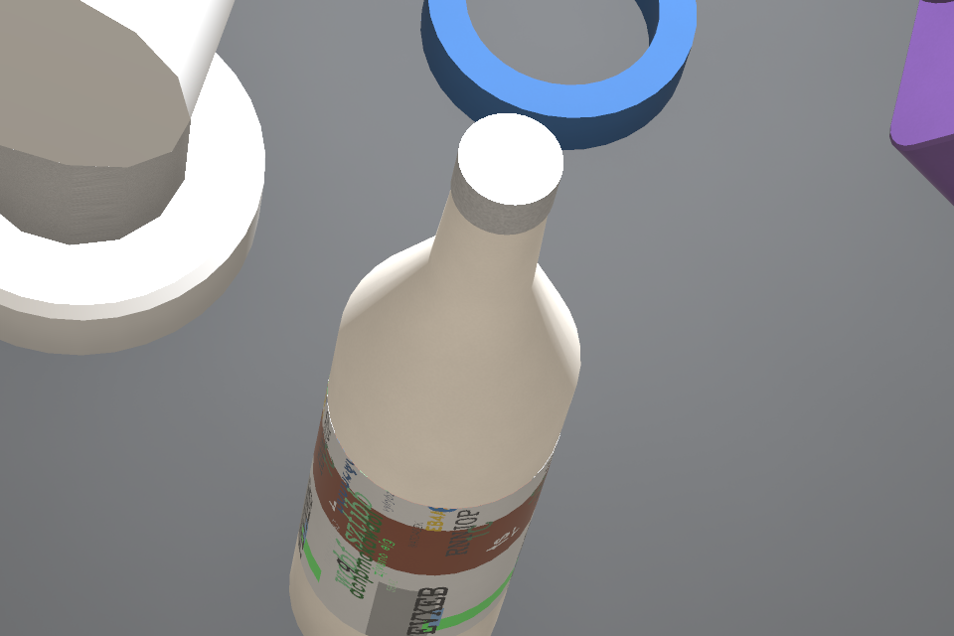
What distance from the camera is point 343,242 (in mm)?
1293

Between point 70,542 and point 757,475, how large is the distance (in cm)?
25.4

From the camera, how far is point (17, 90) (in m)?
1.122

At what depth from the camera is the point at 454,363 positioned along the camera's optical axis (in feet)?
3.364

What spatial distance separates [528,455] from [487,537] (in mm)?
54

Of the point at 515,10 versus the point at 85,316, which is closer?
the point at 85,316

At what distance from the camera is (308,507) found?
1.154m

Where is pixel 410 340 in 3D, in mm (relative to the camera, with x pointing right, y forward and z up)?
(-20, 1029, -7)

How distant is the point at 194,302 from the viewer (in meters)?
1.252

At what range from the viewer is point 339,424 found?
3.538 ft

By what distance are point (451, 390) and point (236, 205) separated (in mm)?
245

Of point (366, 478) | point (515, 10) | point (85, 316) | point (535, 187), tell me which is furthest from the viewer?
point (515, 10)

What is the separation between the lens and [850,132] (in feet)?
4.415

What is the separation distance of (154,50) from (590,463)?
270mm

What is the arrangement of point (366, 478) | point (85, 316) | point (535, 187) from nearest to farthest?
point (535, 187) < point (366, 478) < point (85, 316)

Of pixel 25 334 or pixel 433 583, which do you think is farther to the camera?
pixel 25 334

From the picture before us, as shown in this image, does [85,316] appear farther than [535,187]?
Yes

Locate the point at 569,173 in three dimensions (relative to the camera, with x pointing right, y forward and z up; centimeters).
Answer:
(3.6, 132.0, 5.6)

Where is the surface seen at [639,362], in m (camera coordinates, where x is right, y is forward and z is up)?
(0.061, 1.285, -0.017)

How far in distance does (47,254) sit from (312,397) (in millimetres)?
110

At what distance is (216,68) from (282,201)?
0.057 m

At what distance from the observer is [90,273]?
1.233 m

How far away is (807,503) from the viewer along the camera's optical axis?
1.266m
